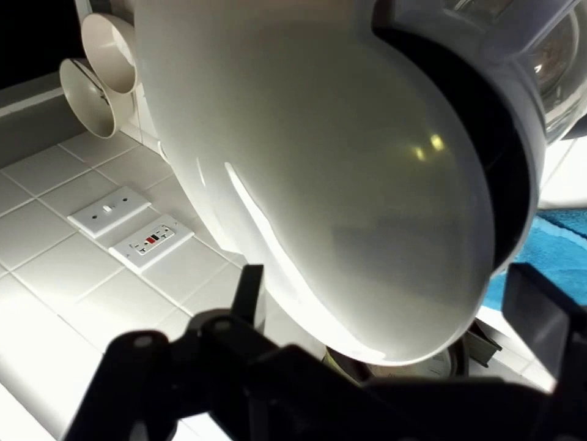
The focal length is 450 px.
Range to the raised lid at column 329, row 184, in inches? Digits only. 7.1
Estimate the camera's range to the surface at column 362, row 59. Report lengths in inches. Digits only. 6.2
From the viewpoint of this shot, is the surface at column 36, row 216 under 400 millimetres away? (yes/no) no
